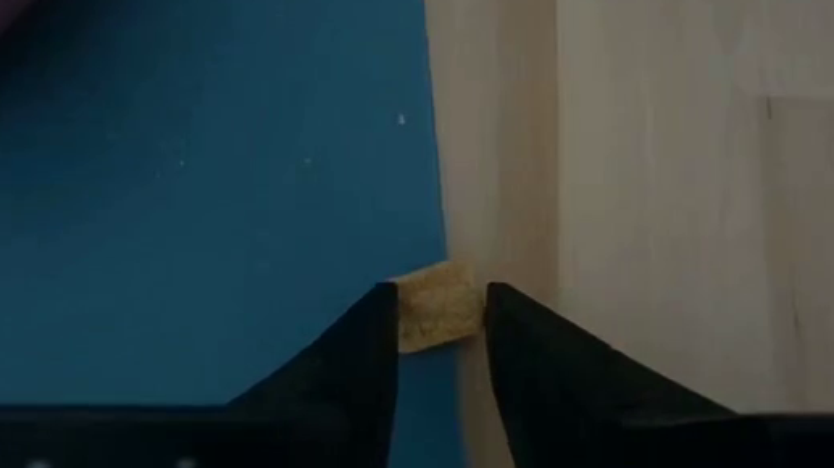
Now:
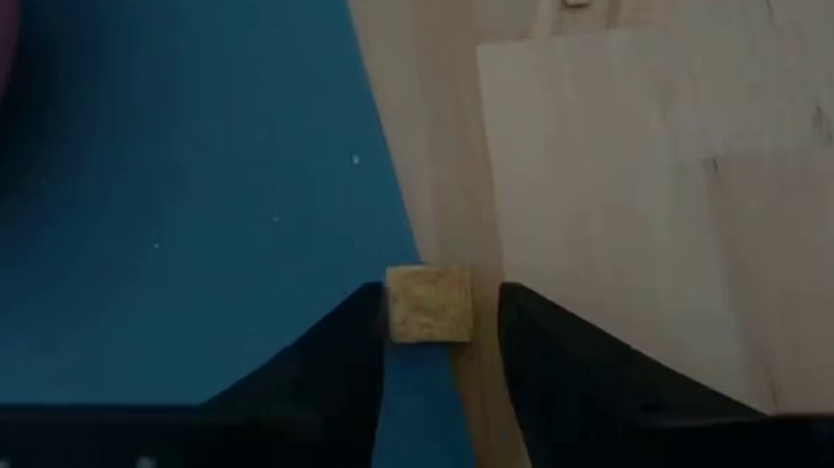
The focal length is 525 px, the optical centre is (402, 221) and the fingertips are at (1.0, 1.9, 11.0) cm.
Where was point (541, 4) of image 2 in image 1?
out of view
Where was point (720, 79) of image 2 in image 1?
[783, 27]
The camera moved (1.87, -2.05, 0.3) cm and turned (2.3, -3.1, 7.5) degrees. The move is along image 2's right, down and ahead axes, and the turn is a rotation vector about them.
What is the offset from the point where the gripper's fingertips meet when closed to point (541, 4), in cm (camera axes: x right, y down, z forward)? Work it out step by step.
In image 1: out of view, so can't triangulate
Estimated depth ≈ 12.2 cm
Right of the camera = (x − centre x) × depth / focal length = (541 − 402) × 12.2 / 525 = 3.2 cm
Down from the camera = (y − centre y) × depth / focal length = (4 − 221) × 12.2 / 525 = -5.0 cm
From the fingertips = (right, down, depth) − fingertips = (3.2, -5.0, 12.2) − (1.0, 1.9, 11.0) = (2.2, -6.9, 1.2) cm
Between the fingers? no
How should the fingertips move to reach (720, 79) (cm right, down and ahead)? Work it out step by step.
In image 1: (783, 27)
Lens distortion: small
Corrected for the turn = (783, 27) rotated by (-2.3, 3.1, -7.5) degrees = (793, -7)
Shift in y = -7 − 79 = -86 px
Pixels from centre = -7 − 221 = -228 px
Depth = (focal length × move down − pixels from centre × move ahead) / shift = (525 × (-2.05) − (-228) × 0.3) / (-86) = (-1076.25 − (-68.4)) / (-86) = -1007.85 / (-86) = 11.7 cm
Right of the camera = (x − centre x) × depth / focal length = (720 − 402) × 11.7 / 525 = 7.1 cm
Down from the camera = (y − centre y) × depth / focal length = (79 − 221) × 11.7 / 525 = -3.2 cm
From the fingertips = (right, down, depth) − fingertips = (7.1, -3.2, 11.7) − (1.0, 1.9, 11.0) = (6.1, -5.1, 0.7) cm
Between the fingers? no
